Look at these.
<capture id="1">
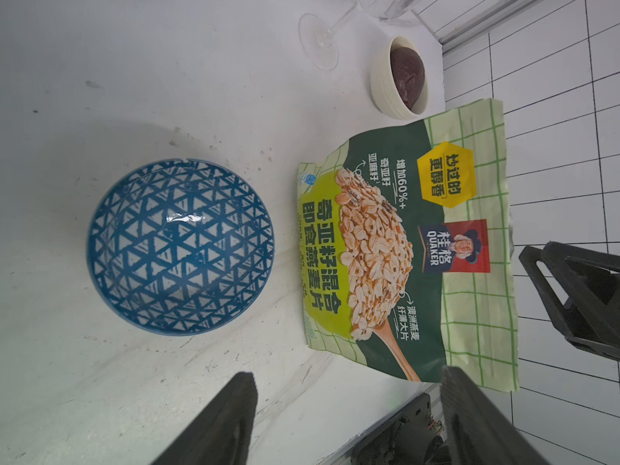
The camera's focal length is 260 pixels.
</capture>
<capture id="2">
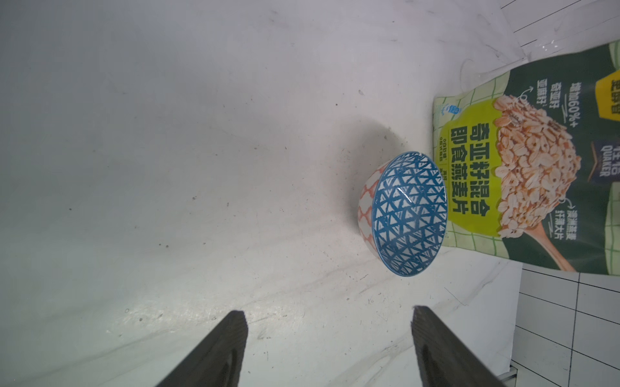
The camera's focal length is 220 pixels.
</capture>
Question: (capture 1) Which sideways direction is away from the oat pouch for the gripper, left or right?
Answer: Left

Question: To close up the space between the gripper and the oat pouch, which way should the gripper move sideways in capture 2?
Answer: Right

